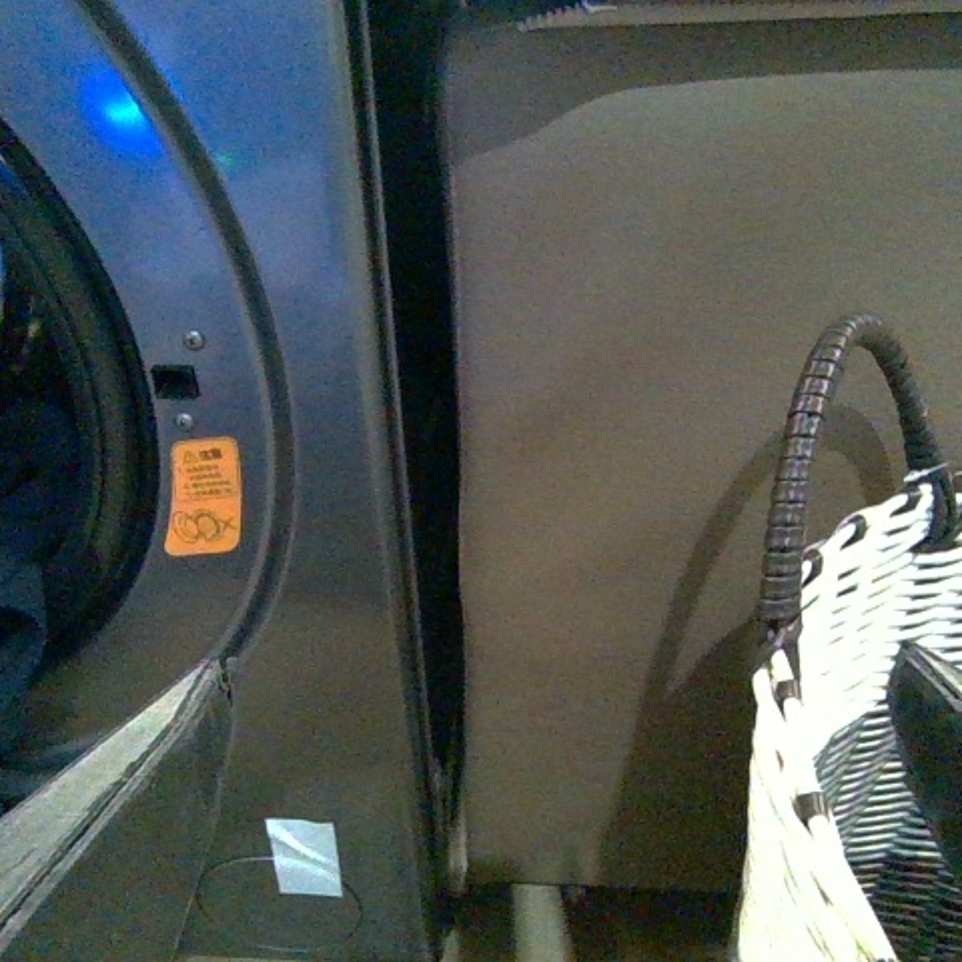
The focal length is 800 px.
1. The white woven basket at (896, 724): lateral and vertical shift needed to align the TCP?
4.5 centimeters to the right, 0.5 centimeters down
2. camera to the white woven basket at (896, 724) distance pls
9.9 centimeters
